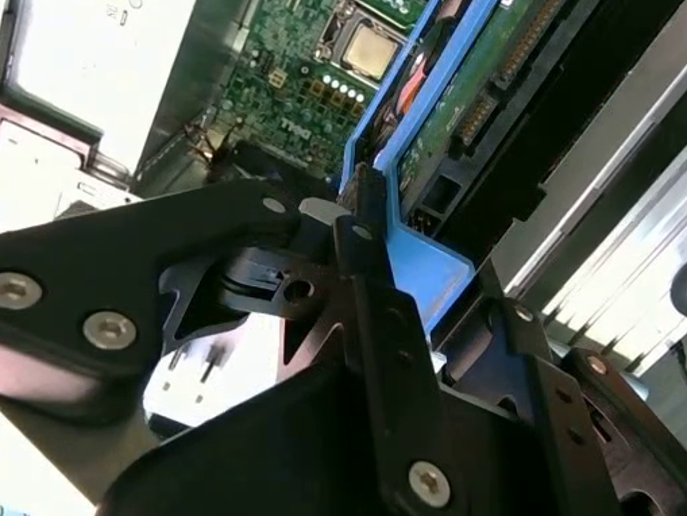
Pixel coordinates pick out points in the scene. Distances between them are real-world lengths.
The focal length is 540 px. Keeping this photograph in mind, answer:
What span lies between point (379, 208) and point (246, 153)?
0.268 metres

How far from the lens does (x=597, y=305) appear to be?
1.740 ft

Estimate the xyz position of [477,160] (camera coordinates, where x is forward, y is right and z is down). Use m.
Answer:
(0.135, 0.034, -0.025)

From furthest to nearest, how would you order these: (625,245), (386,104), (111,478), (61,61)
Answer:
1. (625,245)
2. (61,61)
3. (386,104)
4. (111,478)

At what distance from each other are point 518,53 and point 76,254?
10.3 centimetres

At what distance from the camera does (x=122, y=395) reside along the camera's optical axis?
0.226ft

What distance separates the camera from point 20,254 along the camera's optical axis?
7.5 cm

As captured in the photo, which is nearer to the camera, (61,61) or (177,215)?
(177,215)

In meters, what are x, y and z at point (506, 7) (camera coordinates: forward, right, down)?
(0.129, 0.040, -0.061)

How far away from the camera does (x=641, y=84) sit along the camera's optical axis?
31.8 cm

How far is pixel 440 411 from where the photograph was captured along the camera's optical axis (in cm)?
7.8

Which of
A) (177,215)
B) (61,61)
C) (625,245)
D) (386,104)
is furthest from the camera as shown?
(625,245)

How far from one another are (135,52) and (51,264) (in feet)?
0.808

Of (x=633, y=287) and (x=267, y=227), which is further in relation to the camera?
(x=633, y=287)

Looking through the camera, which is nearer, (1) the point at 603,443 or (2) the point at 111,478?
(2) the point at 111,478

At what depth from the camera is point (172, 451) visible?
0.064 m

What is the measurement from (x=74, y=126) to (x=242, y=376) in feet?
1.192

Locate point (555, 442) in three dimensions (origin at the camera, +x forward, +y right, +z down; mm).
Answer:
(83, 34, 29)

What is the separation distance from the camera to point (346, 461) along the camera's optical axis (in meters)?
0.072

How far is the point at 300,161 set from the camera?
45.7 cm

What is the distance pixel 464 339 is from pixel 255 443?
0.247 ft

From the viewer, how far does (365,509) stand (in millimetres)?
65
